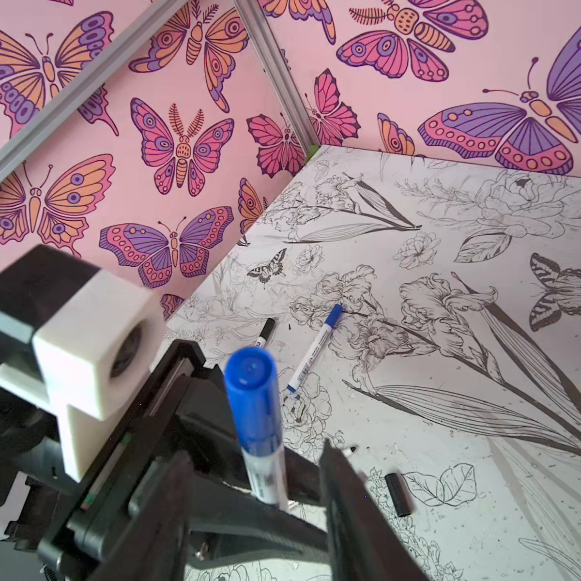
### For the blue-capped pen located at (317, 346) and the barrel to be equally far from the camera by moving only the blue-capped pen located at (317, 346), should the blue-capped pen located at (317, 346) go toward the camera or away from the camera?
toward the camera

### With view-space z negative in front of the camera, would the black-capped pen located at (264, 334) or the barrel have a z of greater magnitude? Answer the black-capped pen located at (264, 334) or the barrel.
the black-capped pen

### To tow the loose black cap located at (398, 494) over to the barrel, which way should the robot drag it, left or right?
left

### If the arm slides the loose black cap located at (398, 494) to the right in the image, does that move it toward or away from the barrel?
away from

